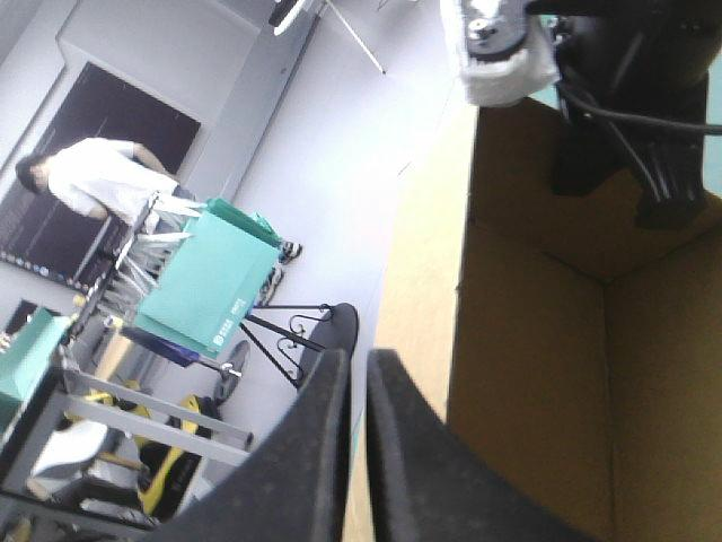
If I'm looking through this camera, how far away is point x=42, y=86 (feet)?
Roughly 16.1 feet
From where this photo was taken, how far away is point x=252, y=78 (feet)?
Roughly 17.6 feet
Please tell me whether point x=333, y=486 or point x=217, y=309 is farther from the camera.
Point x=217, y=309
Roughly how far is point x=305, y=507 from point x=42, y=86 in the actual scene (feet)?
Roughly 18.8 feet
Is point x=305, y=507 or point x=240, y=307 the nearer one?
Point x=305, y=507
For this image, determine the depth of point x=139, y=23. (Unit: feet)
Roughly 16.6 feet
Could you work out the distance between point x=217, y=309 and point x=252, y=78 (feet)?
Roughly 9.8 feet
